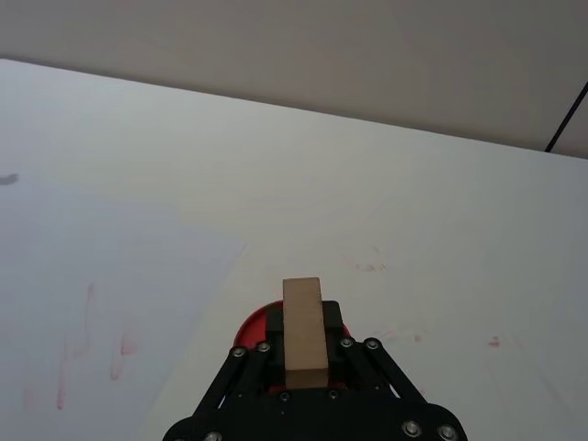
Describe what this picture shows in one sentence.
A black gripper holds a tan rectangular block above a white surface with faint red smudges, with a round red object partly visible beneath it.
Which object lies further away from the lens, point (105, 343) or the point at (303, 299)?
point (105, 343)
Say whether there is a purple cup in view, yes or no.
No, there is no purple cup in view.
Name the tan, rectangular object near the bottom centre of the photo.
It is a block that looks like wood.
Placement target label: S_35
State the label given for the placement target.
S_35
